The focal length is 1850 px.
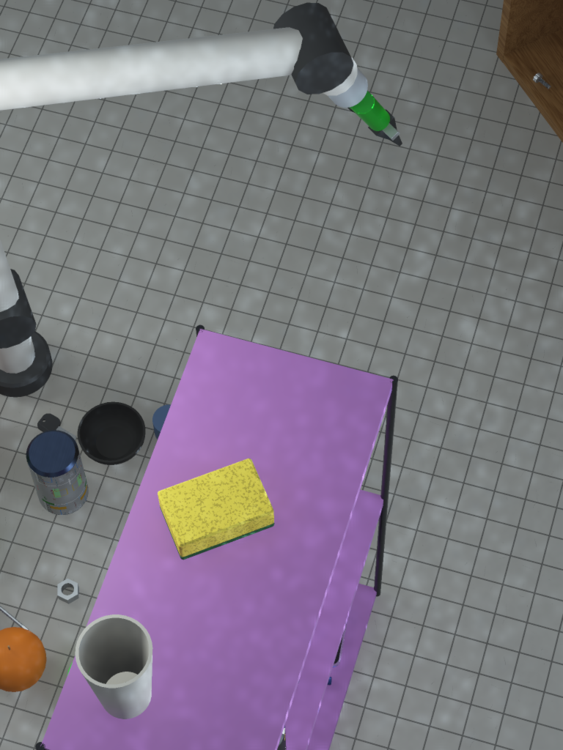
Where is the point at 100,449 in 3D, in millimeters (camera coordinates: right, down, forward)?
(-239, 98, 2440)

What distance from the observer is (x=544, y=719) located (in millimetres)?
2257

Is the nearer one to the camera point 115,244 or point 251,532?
point 251,532

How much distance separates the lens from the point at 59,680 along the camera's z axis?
2291 millimetres

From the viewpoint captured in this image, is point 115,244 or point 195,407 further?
point 115,244

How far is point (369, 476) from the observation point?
2.419 meters

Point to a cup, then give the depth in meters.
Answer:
(117, 662), 1.676 meters

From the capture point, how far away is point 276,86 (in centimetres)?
272.6

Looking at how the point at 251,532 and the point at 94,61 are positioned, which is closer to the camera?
the point at 251,532

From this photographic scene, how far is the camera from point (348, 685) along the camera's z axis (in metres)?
2.279

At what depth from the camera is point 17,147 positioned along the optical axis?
8.797 feet

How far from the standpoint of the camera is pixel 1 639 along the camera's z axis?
2.245 metres

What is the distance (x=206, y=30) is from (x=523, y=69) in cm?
47.9

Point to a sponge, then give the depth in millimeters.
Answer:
(216, 508), 1740 millimeters

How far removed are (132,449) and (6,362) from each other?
0.664 feet

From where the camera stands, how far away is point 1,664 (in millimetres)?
2230

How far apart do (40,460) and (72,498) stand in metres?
0.087

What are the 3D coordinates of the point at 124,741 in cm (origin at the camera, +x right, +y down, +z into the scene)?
(-14.2, 33.1, 166.7)

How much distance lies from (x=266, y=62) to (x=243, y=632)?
2.301 ft
